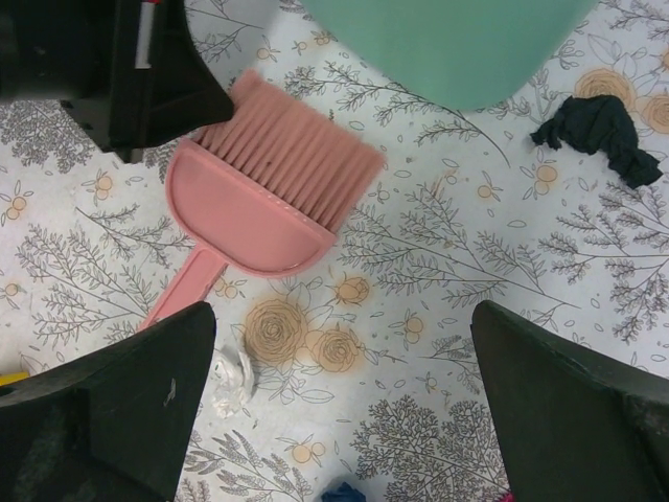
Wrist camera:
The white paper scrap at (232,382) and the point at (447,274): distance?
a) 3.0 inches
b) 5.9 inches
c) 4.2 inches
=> b
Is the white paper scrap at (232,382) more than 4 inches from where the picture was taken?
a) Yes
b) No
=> a
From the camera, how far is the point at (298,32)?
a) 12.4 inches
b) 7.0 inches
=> a
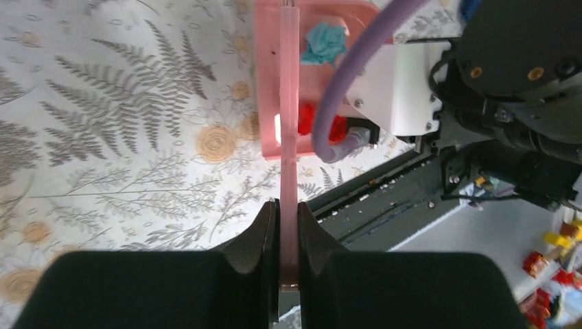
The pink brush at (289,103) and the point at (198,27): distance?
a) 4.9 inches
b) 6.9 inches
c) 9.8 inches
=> b
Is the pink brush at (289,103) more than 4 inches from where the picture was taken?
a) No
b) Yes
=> b
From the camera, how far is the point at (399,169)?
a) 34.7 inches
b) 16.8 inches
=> b
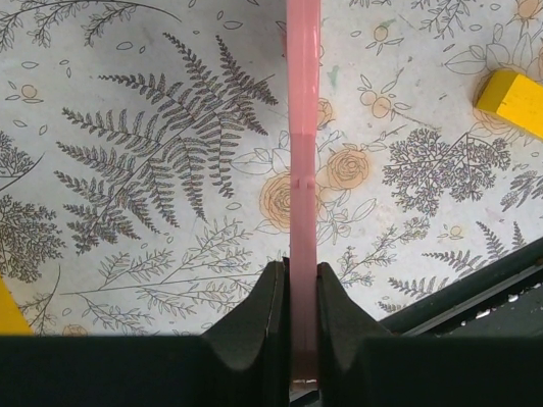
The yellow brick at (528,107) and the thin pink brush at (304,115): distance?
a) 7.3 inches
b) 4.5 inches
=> a
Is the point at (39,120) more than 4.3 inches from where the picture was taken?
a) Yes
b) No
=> a
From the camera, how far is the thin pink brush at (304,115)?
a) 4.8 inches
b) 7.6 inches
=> a
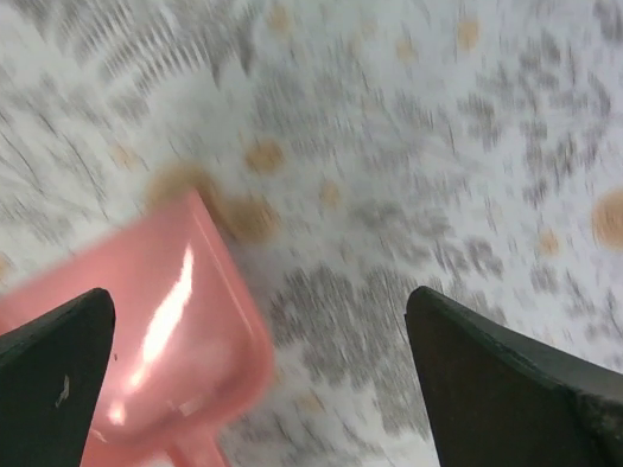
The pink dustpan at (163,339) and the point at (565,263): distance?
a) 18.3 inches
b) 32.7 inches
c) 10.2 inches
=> c
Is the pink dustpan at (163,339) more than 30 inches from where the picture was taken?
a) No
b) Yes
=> a
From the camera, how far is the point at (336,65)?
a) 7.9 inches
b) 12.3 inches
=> b
